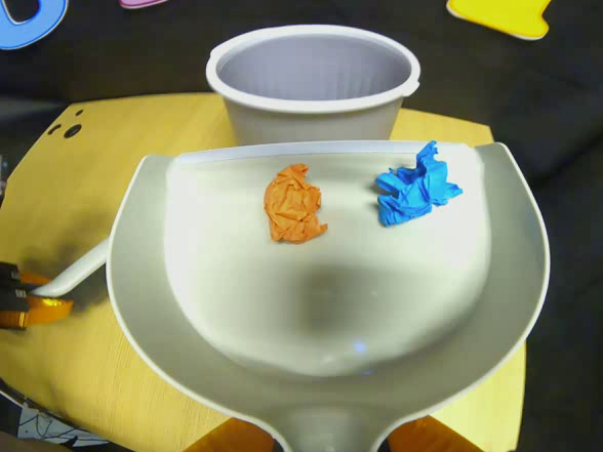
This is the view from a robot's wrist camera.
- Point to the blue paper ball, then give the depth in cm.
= [416, 187], 16.9 cm
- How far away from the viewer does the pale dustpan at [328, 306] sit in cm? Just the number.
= 16.6
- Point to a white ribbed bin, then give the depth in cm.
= [313, 81], 42.4 cm
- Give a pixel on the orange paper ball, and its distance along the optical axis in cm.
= [293, 203], 17.8 cm
